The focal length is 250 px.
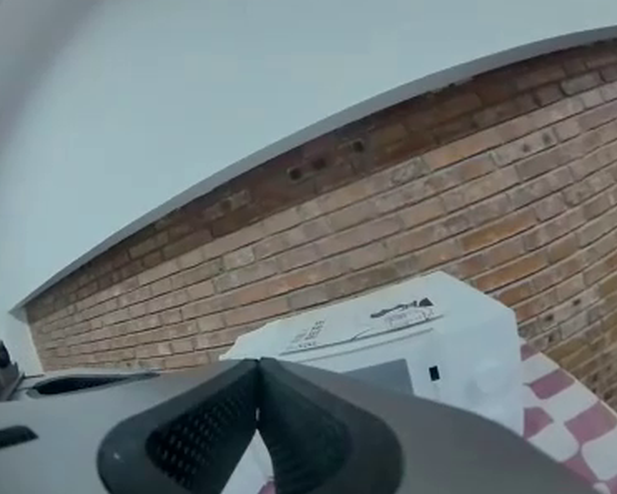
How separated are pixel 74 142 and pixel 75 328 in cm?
103.0

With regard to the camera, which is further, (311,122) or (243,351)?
(311,122)

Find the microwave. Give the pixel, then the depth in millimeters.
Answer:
[414, 331], 323 millimeters

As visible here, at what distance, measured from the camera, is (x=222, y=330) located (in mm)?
807

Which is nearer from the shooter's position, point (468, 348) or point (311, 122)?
point (468, 348)

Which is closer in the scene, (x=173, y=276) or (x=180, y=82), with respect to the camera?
(x=180, y=82)

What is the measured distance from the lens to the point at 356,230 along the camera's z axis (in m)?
0.70

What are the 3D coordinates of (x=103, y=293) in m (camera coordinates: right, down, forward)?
(-0.952, 0.232, 0.942)

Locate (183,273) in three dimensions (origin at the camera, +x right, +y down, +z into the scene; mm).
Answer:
(-443, 99, 826)

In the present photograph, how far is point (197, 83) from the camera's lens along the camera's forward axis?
618 millimetres

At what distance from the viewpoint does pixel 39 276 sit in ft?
2.94

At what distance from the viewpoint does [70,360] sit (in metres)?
1.08

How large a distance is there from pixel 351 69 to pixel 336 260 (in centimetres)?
49.7

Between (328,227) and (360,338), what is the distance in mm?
406

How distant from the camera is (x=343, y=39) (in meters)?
0.53

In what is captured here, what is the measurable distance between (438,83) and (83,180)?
126.4cm

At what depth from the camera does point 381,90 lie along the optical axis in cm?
52.7

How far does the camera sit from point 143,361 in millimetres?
911
